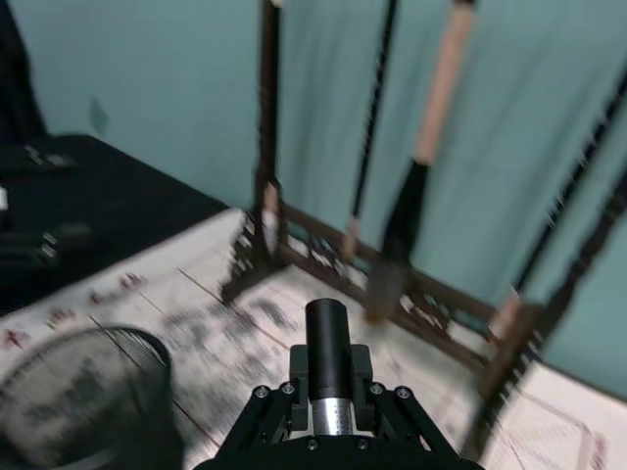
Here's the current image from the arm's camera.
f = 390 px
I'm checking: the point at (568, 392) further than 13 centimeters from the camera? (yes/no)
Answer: Yes.
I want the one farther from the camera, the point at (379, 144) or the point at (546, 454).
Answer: The point at (379, 144).
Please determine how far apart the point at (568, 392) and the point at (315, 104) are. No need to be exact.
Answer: Somewhere around 33 centimeters.
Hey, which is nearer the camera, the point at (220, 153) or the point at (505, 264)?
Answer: The point at (505, 264) is nearer the lens.
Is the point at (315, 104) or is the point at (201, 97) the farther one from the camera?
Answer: I'd go with the point at (201, 97).
